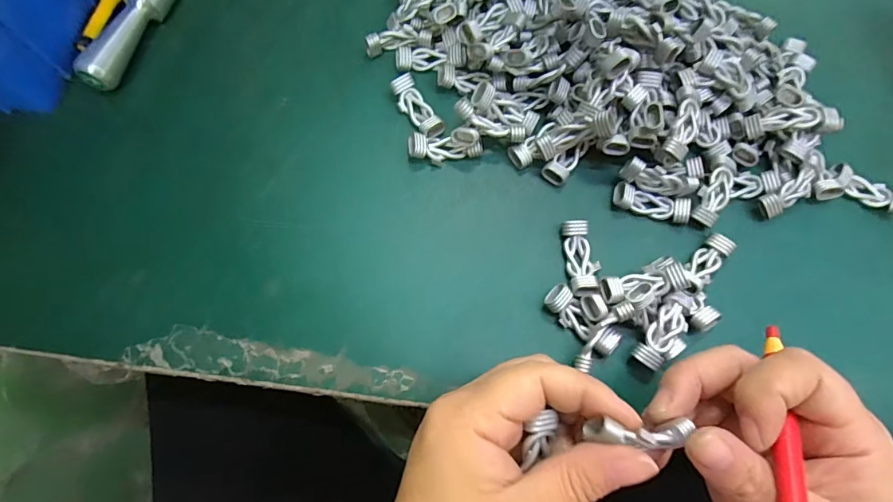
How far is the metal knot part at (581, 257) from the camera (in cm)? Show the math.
Edges: (573, 219), (588, 294)
Real span: about 4.3 cm
Apparent span = sqrt((588 - 573)^2 + (294 - 219)^2) = 76 px
Focal length: about 450 px
Depth = focal length * real span / apparent span = 450 * 4.3 / 76 = 25.5 cm
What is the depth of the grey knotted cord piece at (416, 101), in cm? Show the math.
Edges: (395, 78), (435, 136)
Real span: about 4.4 cm
Apparent span = sqrt((435 - 395)^2 + (136 - 78)^2) = 70 px
Depth = focal length * real span / apparent span = 450 * 4.4 / 70 = 28.3 cm
